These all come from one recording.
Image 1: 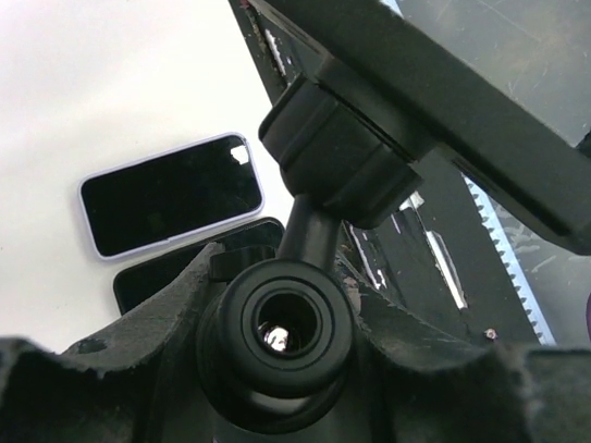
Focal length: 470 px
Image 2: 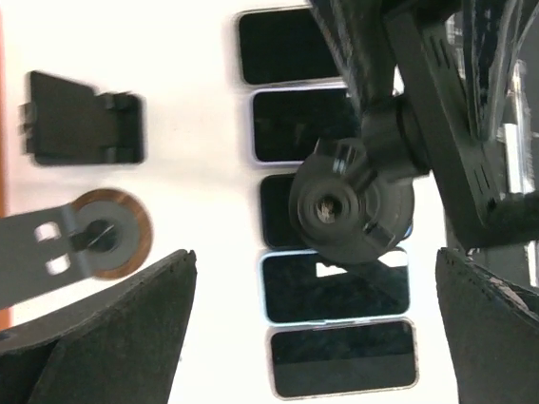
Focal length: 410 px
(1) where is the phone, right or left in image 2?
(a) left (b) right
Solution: (b)
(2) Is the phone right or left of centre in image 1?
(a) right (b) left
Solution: (b)
